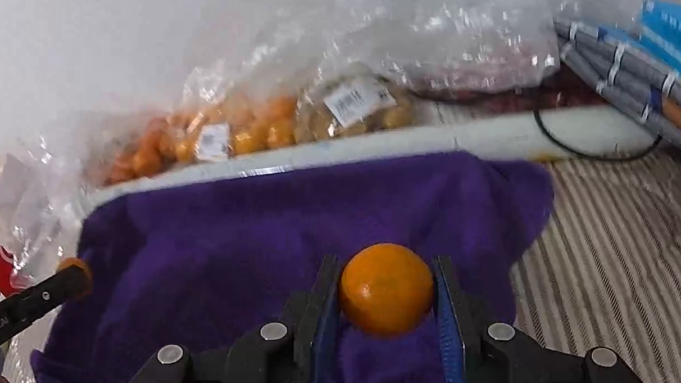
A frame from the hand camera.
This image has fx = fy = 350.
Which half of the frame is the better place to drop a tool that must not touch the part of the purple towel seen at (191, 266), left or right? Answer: right
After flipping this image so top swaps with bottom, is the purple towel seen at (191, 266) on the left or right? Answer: left
